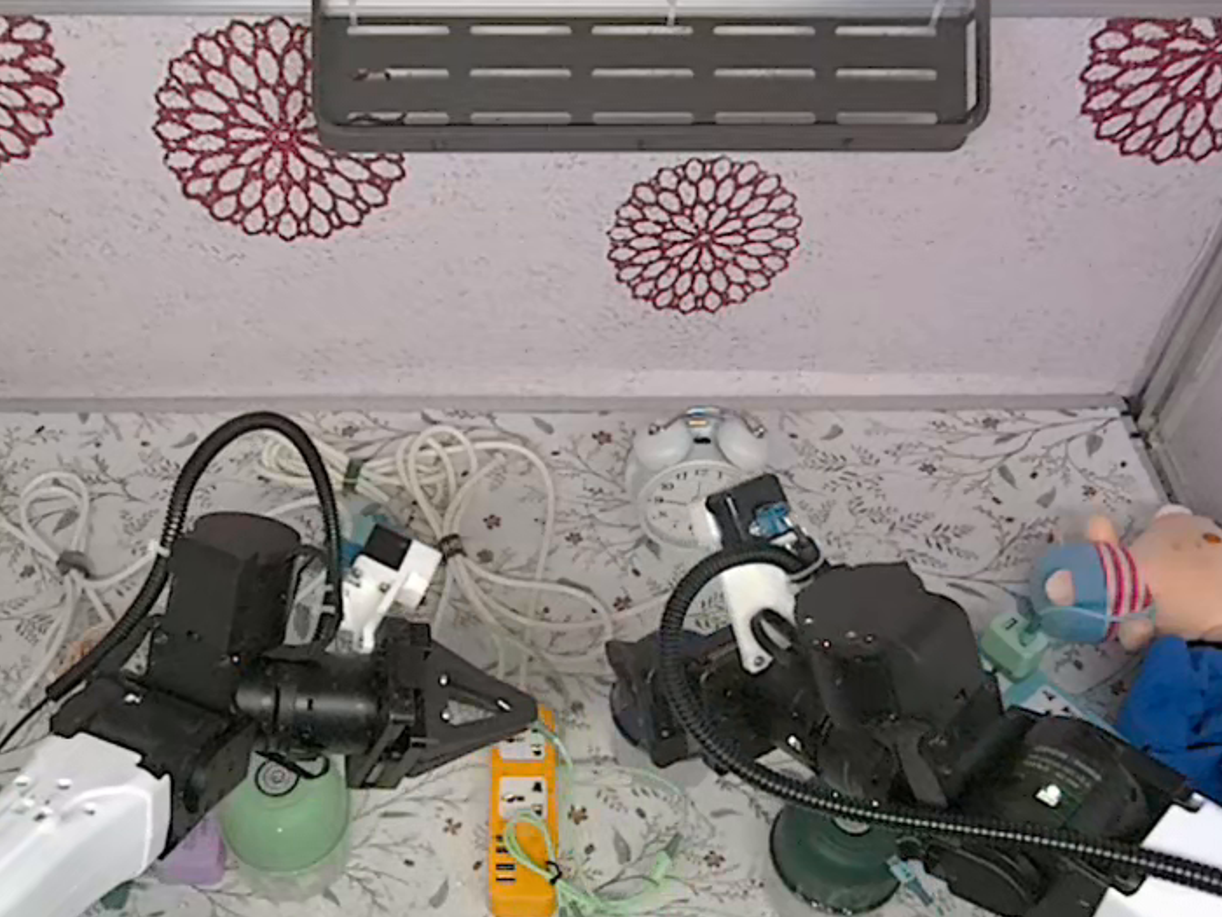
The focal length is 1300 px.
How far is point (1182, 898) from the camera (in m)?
0.483
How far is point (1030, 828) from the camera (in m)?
0.510
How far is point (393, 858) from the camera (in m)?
0.947
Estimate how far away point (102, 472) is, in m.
1.188
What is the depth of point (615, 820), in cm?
96.8
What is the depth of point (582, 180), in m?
1.103
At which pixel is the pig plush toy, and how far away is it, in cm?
(1186, 580), 101.4 cm
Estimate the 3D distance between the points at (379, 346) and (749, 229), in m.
0.361
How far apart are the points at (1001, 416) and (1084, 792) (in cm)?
79.6
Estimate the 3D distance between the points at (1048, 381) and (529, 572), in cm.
56.8
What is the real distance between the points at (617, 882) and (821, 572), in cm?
40.3
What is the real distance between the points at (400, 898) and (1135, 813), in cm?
54.6
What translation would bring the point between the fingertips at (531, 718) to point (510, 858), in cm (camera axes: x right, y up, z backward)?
-0.9, -11.8, -14.2
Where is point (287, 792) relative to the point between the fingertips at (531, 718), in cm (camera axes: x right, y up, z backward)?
-15.8, -6.3, -9.9
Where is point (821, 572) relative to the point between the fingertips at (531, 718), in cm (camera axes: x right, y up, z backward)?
13.3, 9.0, 14.4
